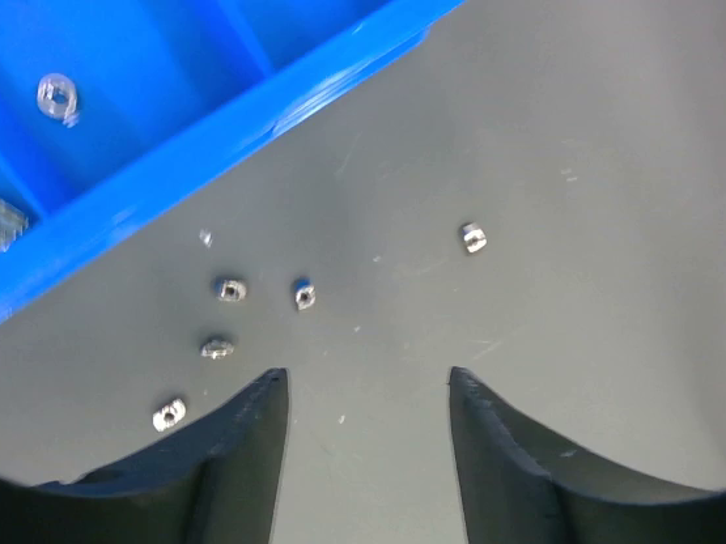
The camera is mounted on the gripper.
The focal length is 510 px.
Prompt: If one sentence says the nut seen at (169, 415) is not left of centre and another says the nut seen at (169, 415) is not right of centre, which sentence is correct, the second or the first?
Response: the second

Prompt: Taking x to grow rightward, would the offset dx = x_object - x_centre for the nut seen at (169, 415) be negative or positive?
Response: negative

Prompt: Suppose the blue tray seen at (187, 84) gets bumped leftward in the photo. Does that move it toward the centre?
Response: no

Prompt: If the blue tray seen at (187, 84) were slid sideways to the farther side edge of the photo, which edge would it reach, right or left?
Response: right

